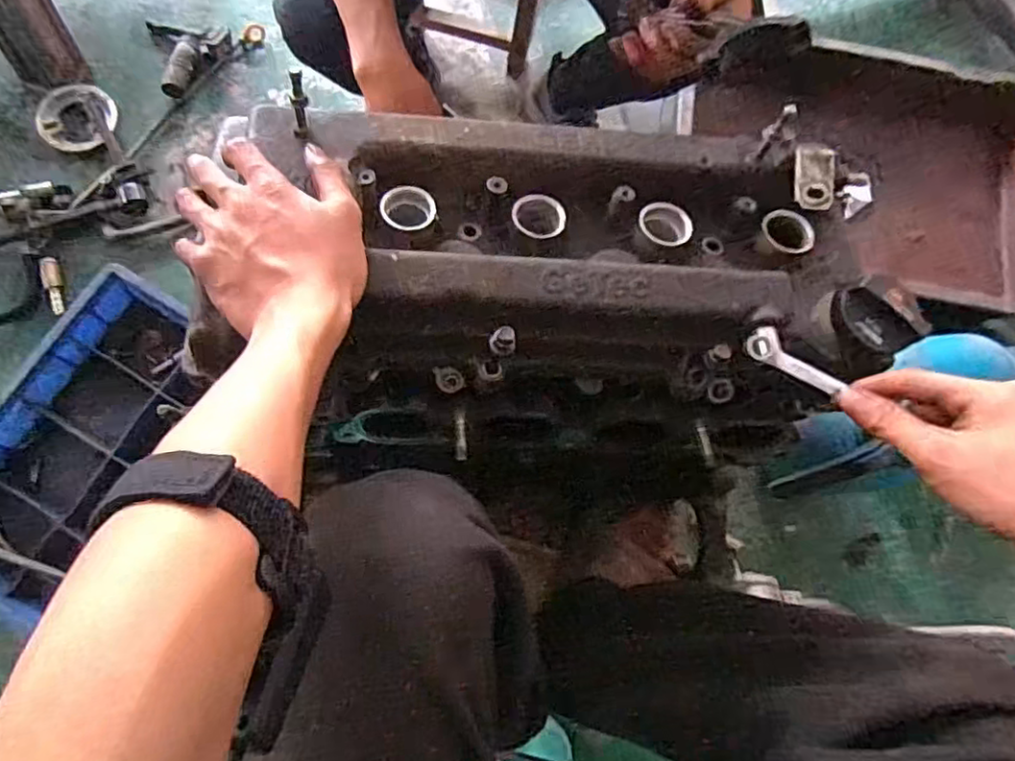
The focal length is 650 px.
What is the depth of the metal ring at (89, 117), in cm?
106.2
